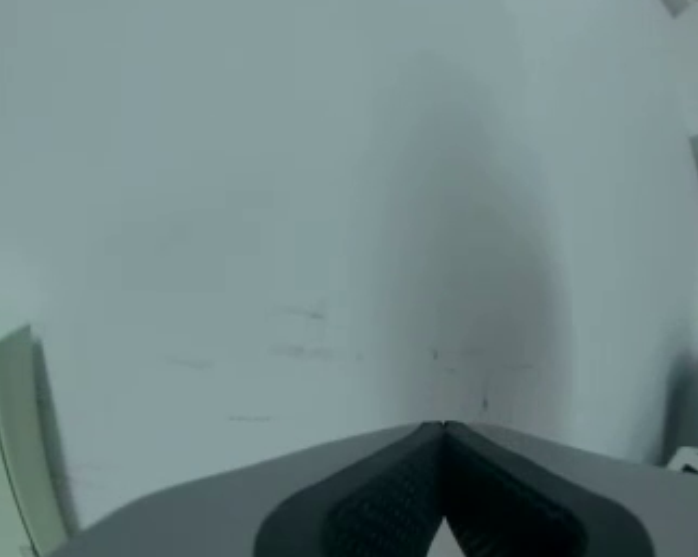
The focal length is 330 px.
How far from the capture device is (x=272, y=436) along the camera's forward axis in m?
0.28

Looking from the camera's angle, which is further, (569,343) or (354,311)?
(569,343)

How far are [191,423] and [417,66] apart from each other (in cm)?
38.6

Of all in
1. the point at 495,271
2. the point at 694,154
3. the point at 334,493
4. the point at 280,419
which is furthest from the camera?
the point at 694,154

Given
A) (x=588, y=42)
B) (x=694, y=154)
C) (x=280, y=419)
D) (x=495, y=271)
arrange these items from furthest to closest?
(x=694, y=154), (x=588, y=42), (x=495, y=271), (x=280, y=419)

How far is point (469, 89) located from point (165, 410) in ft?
1.38

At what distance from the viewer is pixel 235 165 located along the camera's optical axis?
10.05 inches

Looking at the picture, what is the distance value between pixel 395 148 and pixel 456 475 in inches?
10.69

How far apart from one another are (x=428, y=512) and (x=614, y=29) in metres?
0.81

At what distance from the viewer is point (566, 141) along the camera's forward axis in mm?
360

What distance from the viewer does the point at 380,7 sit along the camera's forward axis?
274 millimetres

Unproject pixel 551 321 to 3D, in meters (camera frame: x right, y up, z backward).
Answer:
(0.256, -0.060, -0.365)

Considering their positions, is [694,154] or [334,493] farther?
[694,154]

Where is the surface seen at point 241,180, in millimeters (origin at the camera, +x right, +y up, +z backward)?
(-87, 75, -258)

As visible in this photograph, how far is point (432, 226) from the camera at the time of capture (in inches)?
12.06

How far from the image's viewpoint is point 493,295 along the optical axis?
0.33m

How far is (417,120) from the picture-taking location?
0.29 meters

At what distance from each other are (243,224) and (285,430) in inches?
6.86

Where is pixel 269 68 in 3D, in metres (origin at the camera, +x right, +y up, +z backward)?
(-0.075, 0.176, -0.255)

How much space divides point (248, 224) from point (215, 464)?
7.95 inches

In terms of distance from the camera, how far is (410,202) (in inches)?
11.75

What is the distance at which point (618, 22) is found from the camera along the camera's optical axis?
1.328 ft

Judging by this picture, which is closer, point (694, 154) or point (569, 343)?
point (569, 343)
